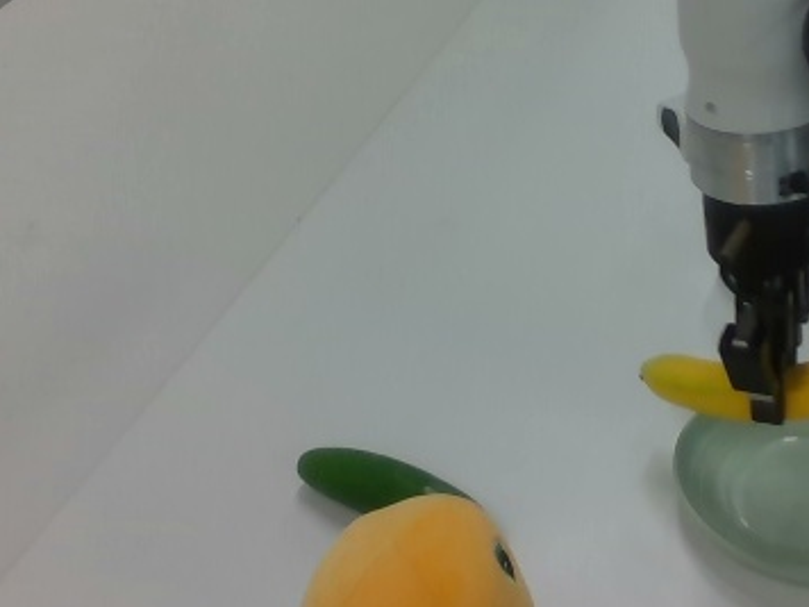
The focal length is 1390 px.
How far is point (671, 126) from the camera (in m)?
0.866
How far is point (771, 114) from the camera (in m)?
0.764
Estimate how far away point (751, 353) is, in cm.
83.0
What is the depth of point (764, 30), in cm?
73.6
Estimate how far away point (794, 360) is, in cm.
92.0
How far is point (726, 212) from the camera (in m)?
0.819
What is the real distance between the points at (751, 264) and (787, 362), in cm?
12.3
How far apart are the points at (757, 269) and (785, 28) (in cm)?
15.8
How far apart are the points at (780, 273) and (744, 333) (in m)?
0.042
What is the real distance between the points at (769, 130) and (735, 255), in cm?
9.1
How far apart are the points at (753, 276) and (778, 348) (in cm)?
6.5
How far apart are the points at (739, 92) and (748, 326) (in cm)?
15.3
